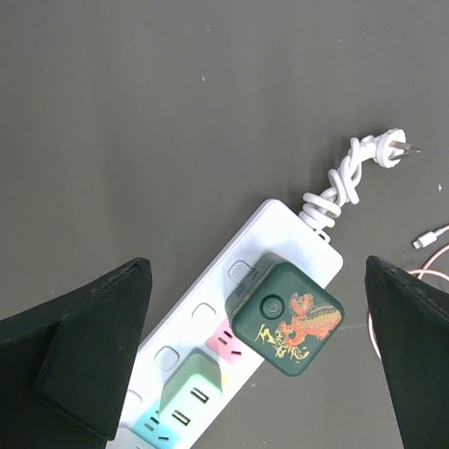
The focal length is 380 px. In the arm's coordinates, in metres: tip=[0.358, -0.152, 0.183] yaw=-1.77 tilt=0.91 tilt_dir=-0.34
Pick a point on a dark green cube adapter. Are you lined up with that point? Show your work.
Dark green cube adapter: pixel (284, 316)
Spot straight below the gripper: (229, 248)
Offset right in the image ≈ 0.029 m
Offset up in the image ≈ -0.038 m
Image right, in the arm's axes = (cos(yaw), sin(yaw)) = (cos(-1.77), sin(-1.77)) = (-0.198, -0.980)
Image up, in the arm's axes = (-sin(yaw), cos(yaw)) = (0.980, -0.198)
Move = offset right · image right + offset up · image up = 0.029 · (-0.198, -0.980) + (-0.038) · (0.980, -0.198) = (-0.043, -0.021) m
Goal = tip + move = (0.358, -0.152) + (-0.043, -0.021) = (0.315, -0.173) m
Length of the move = √((-0.043)² + (-0.021)²) = 0.048 m
Lined up (within 0.02 m)? 0.048 ≥ 0.02, so no
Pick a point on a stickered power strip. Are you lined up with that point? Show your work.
Stickered power strip: pixel (195, 328)
Spot straight below the gripper: (229, 248)
Offset right in the image ≈ -0.025 m
Offset up in the image ≈ -0.058 m
Image right, in the arm's axes = (cos(yaw), sin(yaw)) = (cos(-1.77), sin(-1.77)) = (-0.198, -0.980)
Image up, in the arm's axes = (-sin(yaw), cos(yaw)) = (0.980, -0.198)
Move = offset right · image right + offset up · image up = -0.025 · (-0.198, -0.980) + (-0.058) · (0.980, -0.198) = (-0.052, 0.036) m
Goal = tip + move = (0.358, -0.152) + (-0.052, 0.036) = (0.306, -0.116) m
Length of the move = √((-0.052)² + 0.036²) = 0.063 m
Lined up (within 0.02 m)? 0.063 ≥ 0.02, so no
